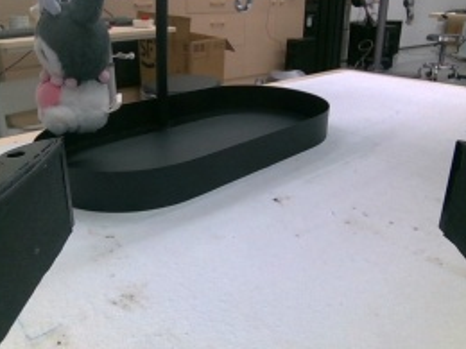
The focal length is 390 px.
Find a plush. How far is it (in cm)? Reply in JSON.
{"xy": [76, 93], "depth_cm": 30.1}
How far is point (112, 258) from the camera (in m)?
0.212
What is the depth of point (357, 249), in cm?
22.0
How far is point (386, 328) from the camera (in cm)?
16.8
